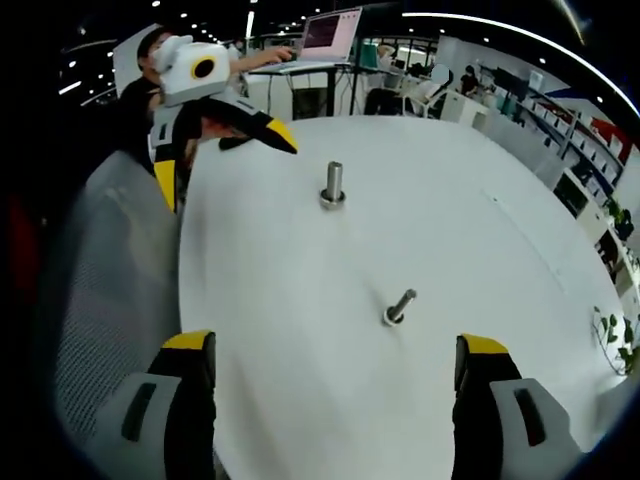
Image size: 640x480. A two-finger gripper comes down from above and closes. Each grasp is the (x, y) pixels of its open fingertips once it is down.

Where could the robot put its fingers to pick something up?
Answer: [[313, 177], [356, 192]]

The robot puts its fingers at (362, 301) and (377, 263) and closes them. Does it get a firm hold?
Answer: No

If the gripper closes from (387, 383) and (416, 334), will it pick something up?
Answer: No

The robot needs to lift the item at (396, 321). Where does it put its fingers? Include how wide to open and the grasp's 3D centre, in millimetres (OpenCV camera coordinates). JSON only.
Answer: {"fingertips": [[381, 297], [417, 318]], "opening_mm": 39, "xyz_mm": [65, 57, 178]}

